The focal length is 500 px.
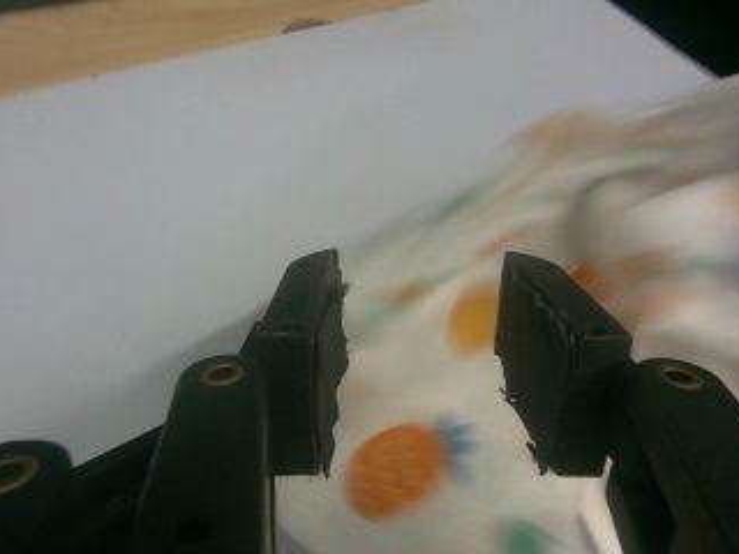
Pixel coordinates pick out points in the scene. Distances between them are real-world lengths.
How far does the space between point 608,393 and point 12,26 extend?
36.7 cm

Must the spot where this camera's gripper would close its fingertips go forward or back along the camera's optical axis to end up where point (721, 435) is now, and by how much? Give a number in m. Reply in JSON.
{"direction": "back", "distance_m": 0.059}

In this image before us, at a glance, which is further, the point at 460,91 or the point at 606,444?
the point at 460,91

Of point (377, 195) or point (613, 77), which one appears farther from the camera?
point (613, 77)

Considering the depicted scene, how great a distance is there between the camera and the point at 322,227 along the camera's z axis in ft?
0.755

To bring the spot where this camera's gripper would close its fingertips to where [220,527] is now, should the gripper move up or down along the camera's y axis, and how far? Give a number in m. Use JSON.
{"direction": "down", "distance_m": 0.017}

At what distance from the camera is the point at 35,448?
0.062 metres

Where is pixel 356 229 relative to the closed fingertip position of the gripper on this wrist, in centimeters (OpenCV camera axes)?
(-1.7, -3.0, 12.0)

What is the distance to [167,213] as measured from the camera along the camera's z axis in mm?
218

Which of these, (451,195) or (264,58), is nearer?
(451,195)

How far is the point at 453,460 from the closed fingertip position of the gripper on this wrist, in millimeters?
88

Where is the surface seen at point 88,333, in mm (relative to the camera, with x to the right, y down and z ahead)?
(-103, 21, 183)

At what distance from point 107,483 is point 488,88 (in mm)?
310

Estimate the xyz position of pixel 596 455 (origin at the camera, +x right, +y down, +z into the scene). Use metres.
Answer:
(0.033, 0.026, 0.071)

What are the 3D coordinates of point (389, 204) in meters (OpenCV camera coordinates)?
(0.010, -0.036, 0.246)

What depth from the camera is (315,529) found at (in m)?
0.157

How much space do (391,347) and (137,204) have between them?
12.6cm

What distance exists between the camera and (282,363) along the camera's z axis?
0.076 meters

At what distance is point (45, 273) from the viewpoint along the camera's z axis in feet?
0.631

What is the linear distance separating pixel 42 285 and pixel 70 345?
0.029m

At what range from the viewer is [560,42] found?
36.6cm

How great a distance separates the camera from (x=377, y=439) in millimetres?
176

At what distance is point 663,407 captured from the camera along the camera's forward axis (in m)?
0.059

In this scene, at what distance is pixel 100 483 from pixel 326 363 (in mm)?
35

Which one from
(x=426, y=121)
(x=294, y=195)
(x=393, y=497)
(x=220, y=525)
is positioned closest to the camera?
(x=220, y=525)

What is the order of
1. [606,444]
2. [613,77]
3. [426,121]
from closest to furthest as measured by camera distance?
[606,444] → [426,121] → [613,77]

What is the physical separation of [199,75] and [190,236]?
0.358 feet
